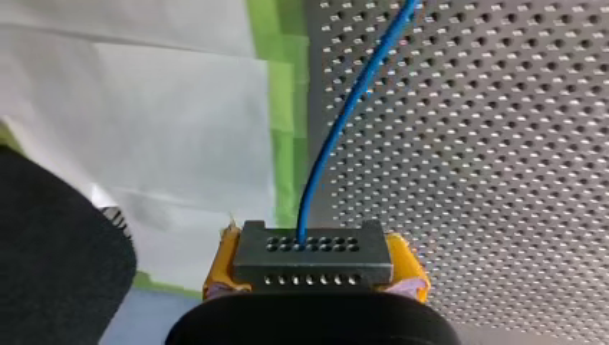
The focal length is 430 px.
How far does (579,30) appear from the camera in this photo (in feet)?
1.13

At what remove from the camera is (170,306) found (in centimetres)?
81.0

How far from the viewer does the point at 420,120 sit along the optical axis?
16.95 inches

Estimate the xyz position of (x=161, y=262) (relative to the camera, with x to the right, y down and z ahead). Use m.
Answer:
(-0.240, 0.129, 0.719)

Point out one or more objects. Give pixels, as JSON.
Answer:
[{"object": "dark grey connector", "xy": [313, 253]}, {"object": "blue cable", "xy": [345, 108]}]

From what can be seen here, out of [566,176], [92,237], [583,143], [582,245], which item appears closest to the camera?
[583,143]

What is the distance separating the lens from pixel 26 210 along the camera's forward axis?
1.923 ft

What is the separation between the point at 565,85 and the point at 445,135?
10.9 centimetres

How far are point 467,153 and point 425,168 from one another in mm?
45

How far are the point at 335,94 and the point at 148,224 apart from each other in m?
0.40

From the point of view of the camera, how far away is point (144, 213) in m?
0.67

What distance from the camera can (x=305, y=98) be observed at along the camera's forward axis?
0.44 m

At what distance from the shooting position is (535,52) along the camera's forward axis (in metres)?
0.36

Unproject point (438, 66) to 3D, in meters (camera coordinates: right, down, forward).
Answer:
(0.118, -0.105, 0.388)

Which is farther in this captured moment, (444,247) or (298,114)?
(444,247)

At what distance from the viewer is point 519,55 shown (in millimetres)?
368

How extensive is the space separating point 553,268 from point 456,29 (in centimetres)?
32.5

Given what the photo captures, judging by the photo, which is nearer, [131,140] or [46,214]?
[131,140]
